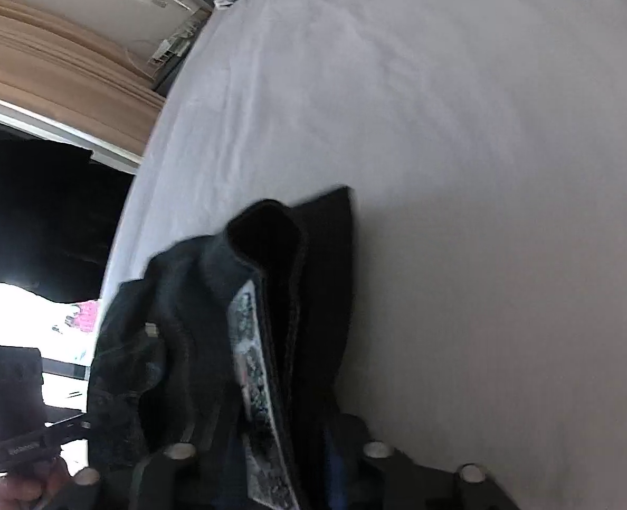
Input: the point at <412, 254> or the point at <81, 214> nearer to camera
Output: The point at <412, 254>.
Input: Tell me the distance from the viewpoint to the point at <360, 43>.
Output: About 20.8cm.
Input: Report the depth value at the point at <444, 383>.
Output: About 10.0cm.
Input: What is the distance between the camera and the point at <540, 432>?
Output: About 7.2cm.
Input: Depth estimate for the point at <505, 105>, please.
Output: About 11.8cm.
